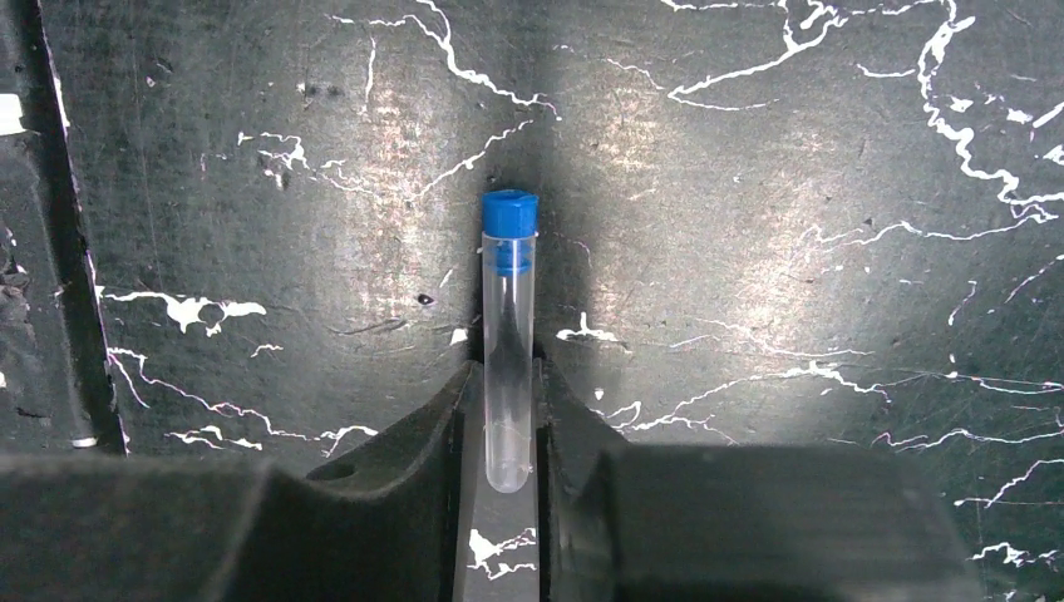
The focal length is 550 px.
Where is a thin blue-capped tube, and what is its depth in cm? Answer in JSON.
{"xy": [511, 206], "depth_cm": 12.5}
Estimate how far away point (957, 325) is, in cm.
14.8
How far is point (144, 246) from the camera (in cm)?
13.9
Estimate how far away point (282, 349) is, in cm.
15.0
